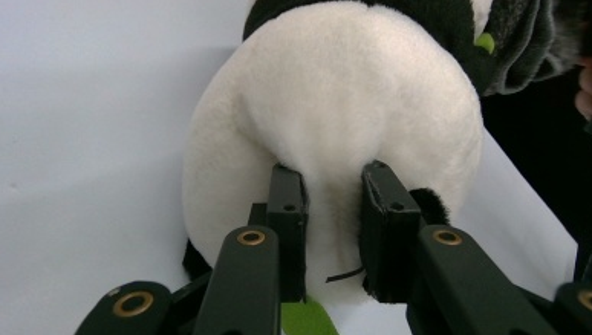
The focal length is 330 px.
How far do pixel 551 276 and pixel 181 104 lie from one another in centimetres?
44.5

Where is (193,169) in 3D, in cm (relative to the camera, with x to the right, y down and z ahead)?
(-3.6, 0.1, 11.6)

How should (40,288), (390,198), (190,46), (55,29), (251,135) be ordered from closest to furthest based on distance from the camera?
(390,198)
(251,135)
(40,288)
(55,29)
(190,46)

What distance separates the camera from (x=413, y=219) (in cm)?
7.5

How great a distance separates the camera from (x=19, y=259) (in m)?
0.12

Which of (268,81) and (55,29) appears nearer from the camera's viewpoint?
(268,81)

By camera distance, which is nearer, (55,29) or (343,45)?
(343,45)

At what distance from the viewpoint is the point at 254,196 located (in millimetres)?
113

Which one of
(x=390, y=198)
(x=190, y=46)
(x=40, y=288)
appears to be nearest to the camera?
(x=390, y=198)

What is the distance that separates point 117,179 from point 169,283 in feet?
0.18

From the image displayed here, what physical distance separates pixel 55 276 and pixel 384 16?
0.491 ft

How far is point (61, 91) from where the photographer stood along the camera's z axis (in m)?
0.17

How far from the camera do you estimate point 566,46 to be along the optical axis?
0.24 m

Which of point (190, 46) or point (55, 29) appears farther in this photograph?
point (190, 46)

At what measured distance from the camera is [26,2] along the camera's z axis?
178 mm

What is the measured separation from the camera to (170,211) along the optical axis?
166 millimetres

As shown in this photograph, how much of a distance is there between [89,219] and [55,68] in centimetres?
8.4

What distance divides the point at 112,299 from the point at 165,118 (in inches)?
5.91

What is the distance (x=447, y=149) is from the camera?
0.10 m

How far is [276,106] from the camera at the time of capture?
0.311 ft

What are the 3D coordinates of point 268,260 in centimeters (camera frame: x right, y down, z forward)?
(-0.5, 1.8, 6.4)

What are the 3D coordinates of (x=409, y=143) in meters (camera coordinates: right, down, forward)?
(0.034, -0.007, 0.100)

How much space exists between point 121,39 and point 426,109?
18.9cm
